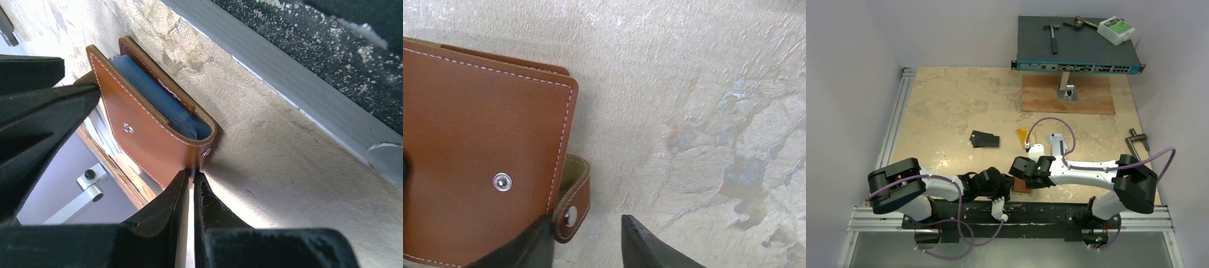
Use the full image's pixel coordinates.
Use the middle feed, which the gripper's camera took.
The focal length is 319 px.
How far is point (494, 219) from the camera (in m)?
0.152
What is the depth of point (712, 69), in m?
0.156
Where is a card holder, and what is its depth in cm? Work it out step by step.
Position in the image: (480, 143)
Edges: (403, 153), (565, 153)
Span in the image = 565 − 403 = 162 px
Physical span ≈ 7.4 cm
Depth = focal length × physical span / span in the image = 319 × 7.4 / 162 = 14.6 cm
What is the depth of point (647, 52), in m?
0.150
